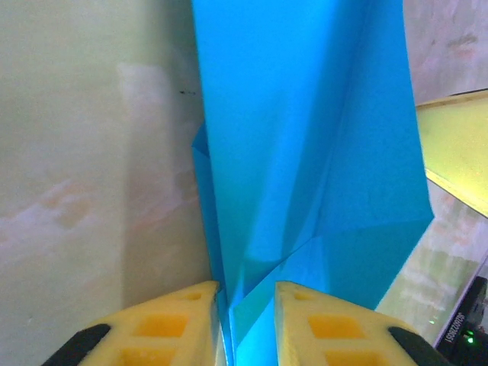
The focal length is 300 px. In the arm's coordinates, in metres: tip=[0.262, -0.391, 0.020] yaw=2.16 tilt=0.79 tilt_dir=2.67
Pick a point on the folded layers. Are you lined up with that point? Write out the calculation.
Folded layers: at (305, 152)
Where the gripper would land if lowered vertically: (244, 275)
Gap right in the picture ≈ 0.023 m
Gap up in the picture ≈ 0.039 m
Picture right, in the arm's axes = (cos(yaw), sin(yaw)) = (cos(2.16), sin(2.16)) = (-0.556, 0.831)
Picture up, in the arm's axes = (-sin(yaw), cos(yaw)) = (-0.831, -0.556)
Move = gap right * picture right + gap up * picture up = 0.023 * (-0.556, 0.831) + 0.039 * (-0.831, -0.556) = (-0.045, -0.003) m
Target = tip + move = (0.262, -0.391) + (-0.045, -0.003) = (0.217, -0.394) m
Distance to move = sqrt((-0.045)^2 + (-0.003)^2) = 0.045 m
Lined up (within 0.02 m)? 0.045 >= 0.02, so no
